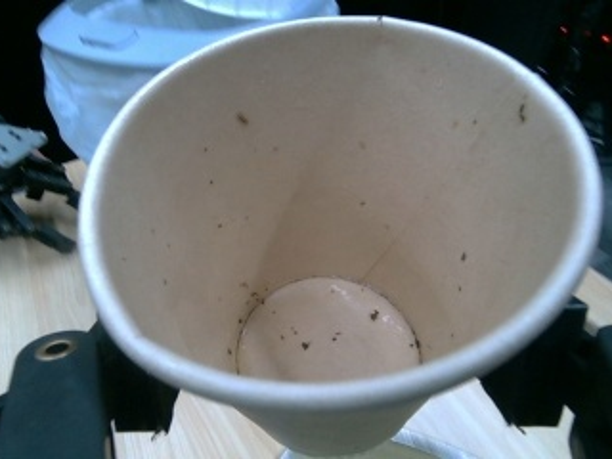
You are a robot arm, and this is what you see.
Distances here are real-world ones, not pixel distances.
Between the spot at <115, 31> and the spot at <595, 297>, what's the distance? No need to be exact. around 18 in
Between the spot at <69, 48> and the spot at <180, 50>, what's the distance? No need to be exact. around 3 in
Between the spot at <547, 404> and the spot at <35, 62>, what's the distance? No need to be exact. around 59 in
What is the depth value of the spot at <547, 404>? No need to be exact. around 3 in
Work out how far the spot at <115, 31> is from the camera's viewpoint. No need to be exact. around 10 in
